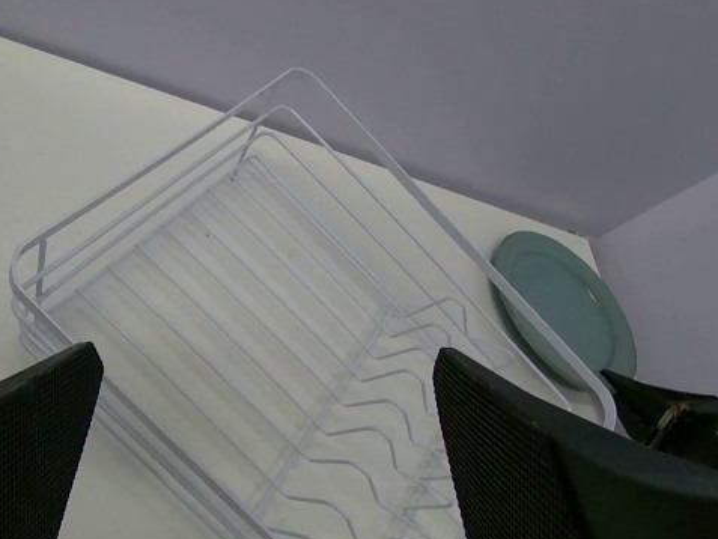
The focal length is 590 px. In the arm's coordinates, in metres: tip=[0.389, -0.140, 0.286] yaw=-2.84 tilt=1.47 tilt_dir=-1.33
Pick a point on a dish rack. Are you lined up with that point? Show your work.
Dish rack: pixel (267, 286)
Spot straight below the gripper: (48, 525)
Offset right in the image ≈ 0.135 m
Offset up in the image ≈ 0.206 m
Image right, in the arm's axes = (cos(yaw), sin(yaw)) = (cos(-2.84), sin(-2.84)) = (-0.955, -0.297)
Image up, in the arm's axes = (-sin(yaw), cos(yaw)) = (0.297, -0.955)
Move = offset right * image right + offset up * image up = 0.135 * (-0.955, -0.297) + 0.206 * (0.297, -0.955) = (-0.068, -0.237) m
Goal = tip + move = (0.389, -0.140) + (-0.068, -0.237) = (0.321, -0.377) m
Length of the move = sqrt((-0.068)^2 + (-0.237)^2) = 0.247 m
Lined up (within 0.02 m)? 0.247 >= 0.02, so no
